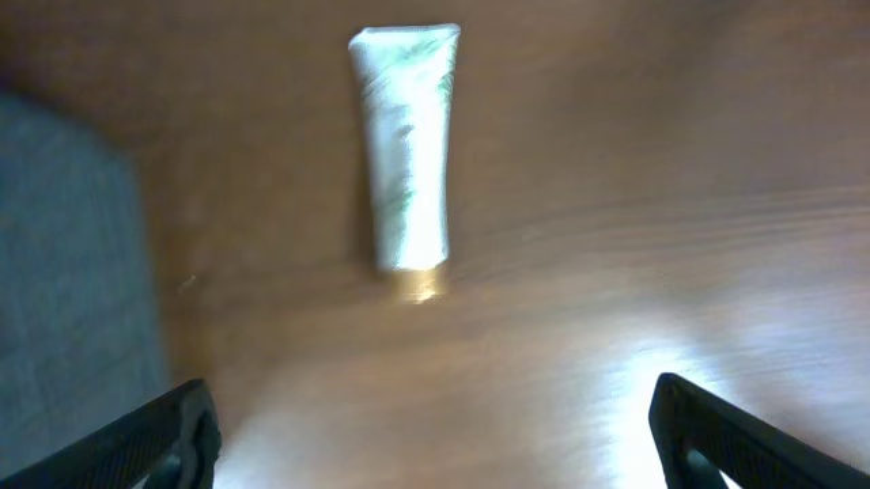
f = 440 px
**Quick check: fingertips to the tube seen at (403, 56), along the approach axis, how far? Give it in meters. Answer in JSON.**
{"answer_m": 0.304}

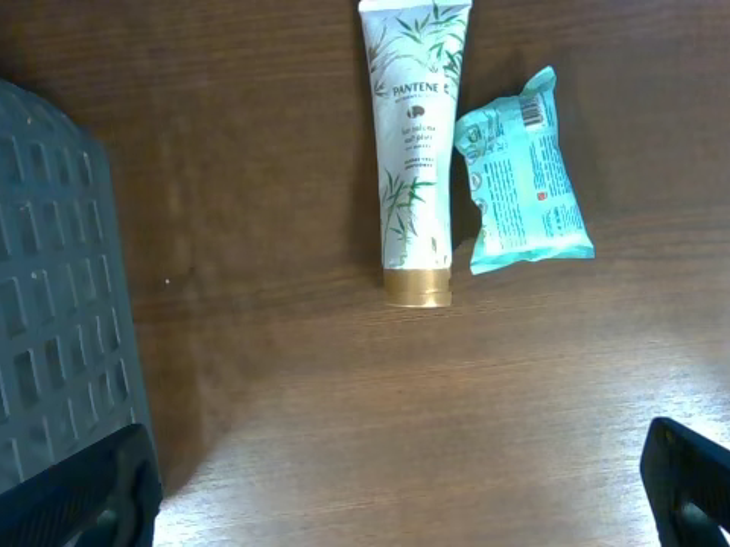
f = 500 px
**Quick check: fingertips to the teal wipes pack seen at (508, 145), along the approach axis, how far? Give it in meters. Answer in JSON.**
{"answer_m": 0.265}

